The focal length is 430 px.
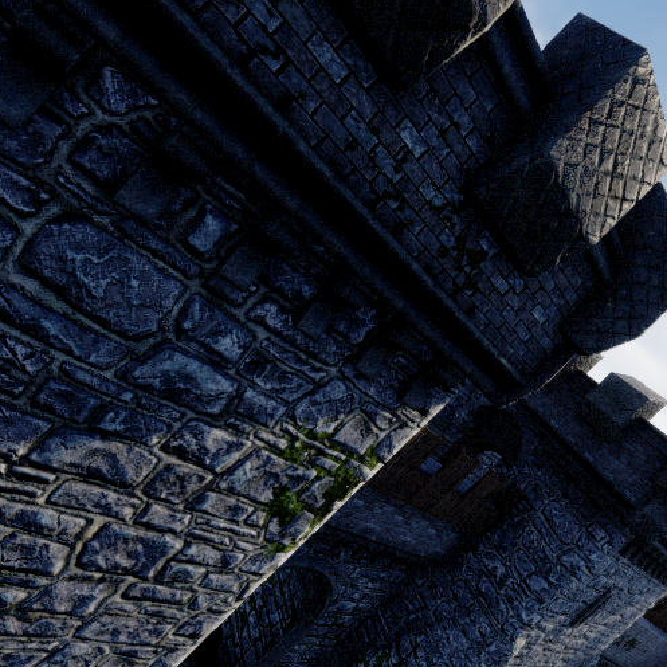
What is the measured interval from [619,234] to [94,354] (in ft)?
20.4

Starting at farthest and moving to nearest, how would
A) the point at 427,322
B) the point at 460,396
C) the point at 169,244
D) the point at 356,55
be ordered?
the point at 460,396 > the point at 427,322 > the point at 169,244 > the point at 356,55

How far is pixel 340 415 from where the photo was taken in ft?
18.8

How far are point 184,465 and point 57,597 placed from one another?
7.64 feet

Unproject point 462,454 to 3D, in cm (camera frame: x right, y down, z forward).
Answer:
(356, 325, 1181)

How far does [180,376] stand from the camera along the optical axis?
15.2ft

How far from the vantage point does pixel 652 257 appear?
17.0 feet

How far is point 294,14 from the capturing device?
2774 millimetres

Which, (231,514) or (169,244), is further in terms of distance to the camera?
(231,514)

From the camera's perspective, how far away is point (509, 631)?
13.4m

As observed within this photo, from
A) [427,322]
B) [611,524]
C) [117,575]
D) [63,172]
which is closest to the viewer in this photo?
[63,172]

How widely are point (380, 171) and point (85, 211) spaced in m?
2.41

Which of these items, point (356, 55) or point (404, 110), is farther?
point (404, 110)

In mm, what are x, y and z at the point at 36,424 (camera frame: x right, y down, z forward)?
(-2785, 835, 4398)

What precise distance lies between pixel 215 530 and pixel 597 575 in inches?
510

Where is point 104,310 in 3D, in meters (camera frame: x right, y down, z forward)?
(-2.02, -0.23, 3.99)

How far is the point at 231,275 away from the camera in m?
3.98

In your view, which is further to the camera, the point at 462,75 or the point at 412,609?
the point at 412,609

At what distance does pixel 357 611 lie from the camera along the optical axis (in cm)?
1610

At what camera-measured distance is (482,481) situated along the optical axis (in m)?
13.0

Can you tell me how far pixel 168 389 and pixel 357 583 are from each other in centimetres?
1315

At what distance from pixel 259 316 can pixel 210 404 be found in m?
1.19

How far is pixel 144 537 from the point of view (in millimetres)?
5700
